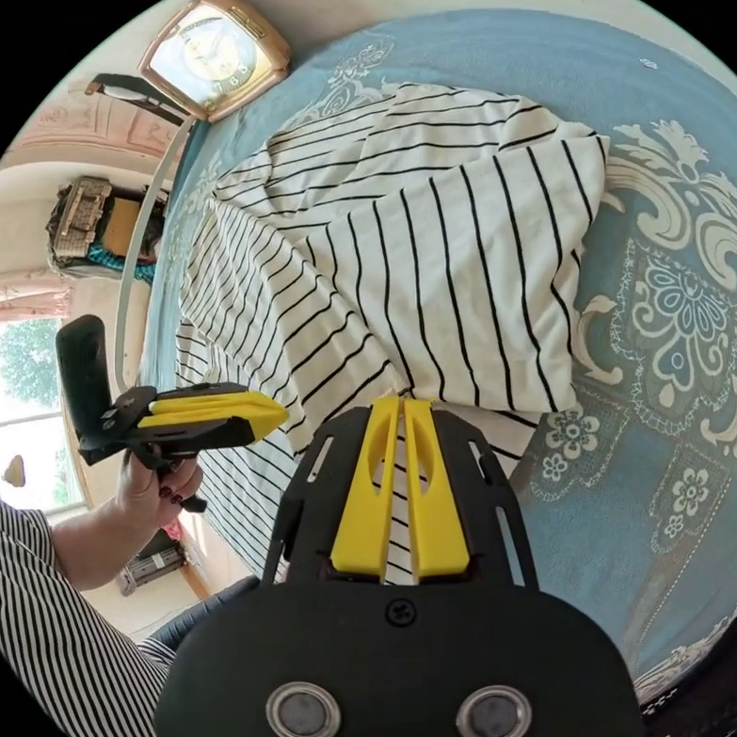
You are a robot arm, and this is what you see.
the point at <445, 540> camera depth: 56 millimeters
the point at <429, 536> range from camera: 58 millimeters
distance from camera to the point at <460, 302>: 159 millimeters
farther of the point at <576, 382> and the point at <358, 498>: The point at <576, 382>
closer: the point at <198, 556> or the point at <536, 484>: The point at <536, 484>
dist the point at <576, 382> to the point at <445, 540>: 135 millimeters
the point at <429, 536> ↔ the point at <198, 556> distance: 3010 millimeters
